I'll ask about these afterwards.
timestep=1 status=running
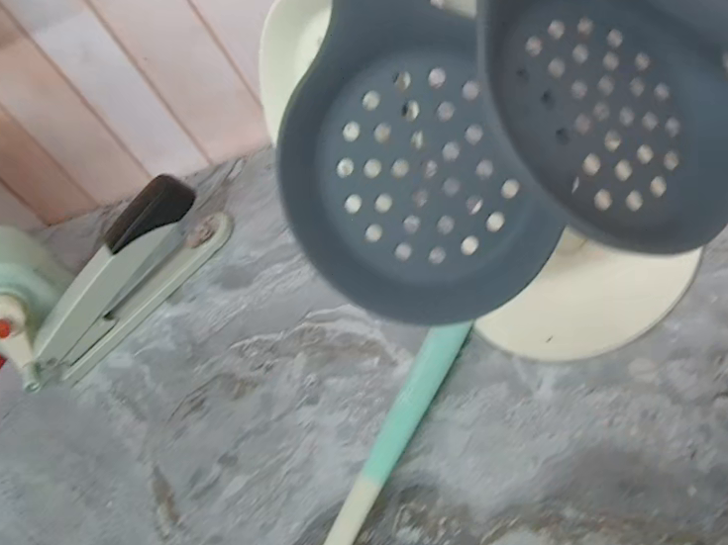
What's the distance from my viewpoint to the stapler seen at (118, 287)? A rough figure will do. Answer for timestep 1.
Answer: approx. 51cm
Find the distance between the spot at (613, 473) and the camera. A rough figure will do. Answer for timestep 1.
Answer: approx. 28cm
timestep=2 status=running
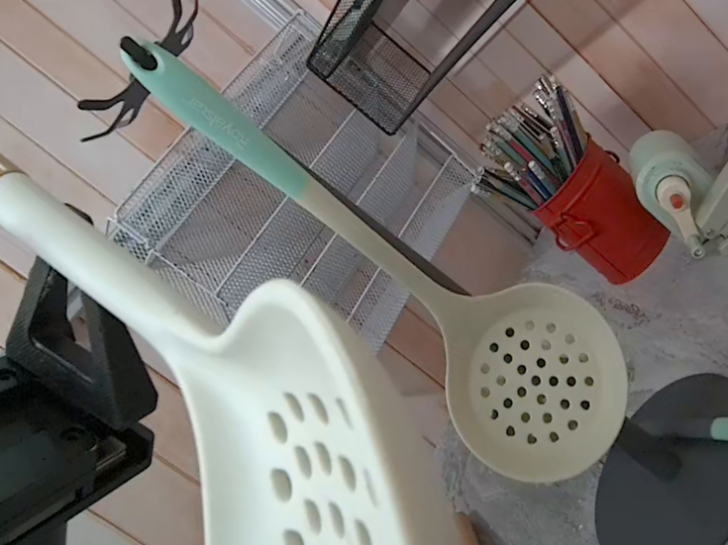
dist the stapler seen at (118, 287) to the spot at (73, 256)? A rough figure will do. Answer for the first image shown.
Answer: approx. 16cm
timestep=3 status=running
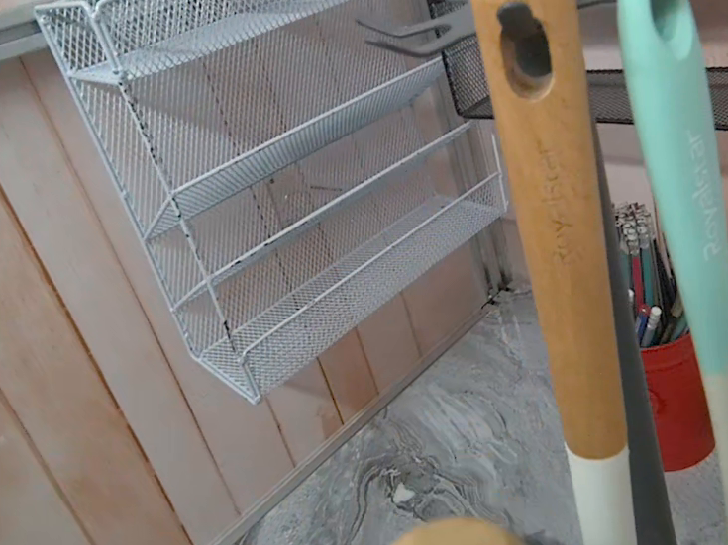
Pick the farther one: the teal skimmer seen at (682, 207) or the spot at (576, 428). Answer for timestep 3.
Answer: the spot at (576, 428)
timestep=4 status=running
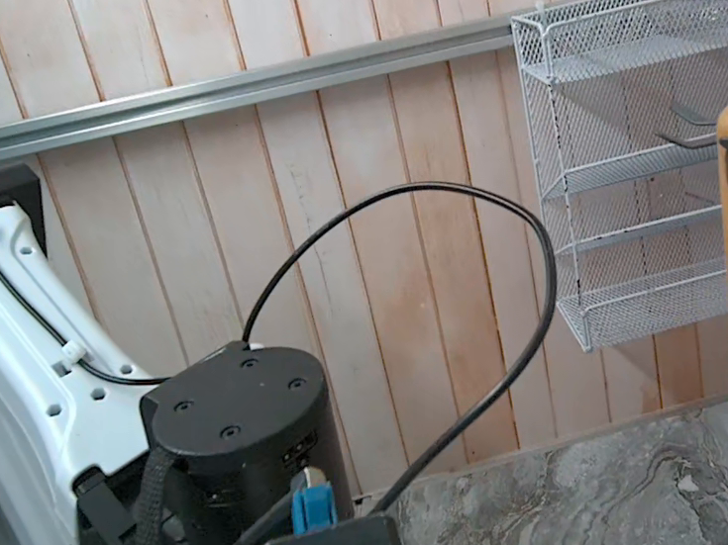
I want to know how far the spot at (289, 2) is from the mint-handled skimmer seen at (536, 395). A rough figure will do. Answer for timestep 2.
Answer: approx. 75cm
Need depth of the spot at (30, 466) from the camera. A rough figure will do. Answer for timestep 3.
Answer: approx. 61cm
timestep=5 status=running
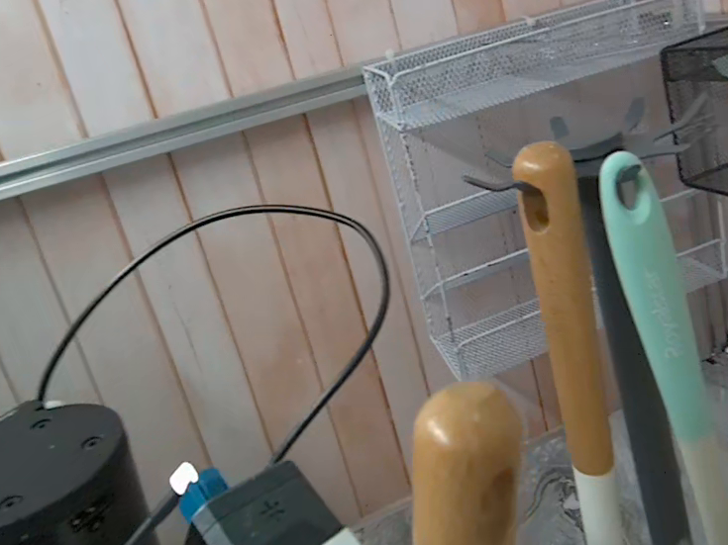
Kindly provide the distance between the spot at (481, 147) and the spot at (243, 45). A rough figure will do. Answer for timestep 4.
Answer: approx. 27cm
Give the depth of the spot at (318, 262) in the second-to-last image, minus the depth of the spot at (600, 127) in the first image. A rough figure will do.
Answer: 56cm
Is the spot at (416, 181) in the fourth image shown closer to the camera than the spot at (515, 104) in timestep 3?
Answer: nope
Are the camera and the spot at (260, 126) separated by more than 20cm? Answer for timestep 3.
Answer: yep
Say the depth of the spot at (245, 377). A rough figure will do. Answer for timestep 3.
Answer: approx. 60cm
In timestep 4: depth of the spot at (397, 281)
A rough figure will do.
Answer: approx. 77cm
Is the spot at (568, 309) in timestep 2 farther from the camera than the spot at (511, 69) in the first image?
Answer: yep
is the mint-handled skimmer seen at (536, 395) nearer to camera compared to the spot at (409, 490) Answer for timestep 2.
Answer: nope
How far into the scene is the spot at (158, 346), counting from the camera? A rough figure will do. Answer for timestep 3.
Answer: approx. 66cm
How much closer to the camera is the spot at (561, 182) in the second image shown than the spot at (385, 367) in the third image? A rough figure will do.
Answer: 18cm
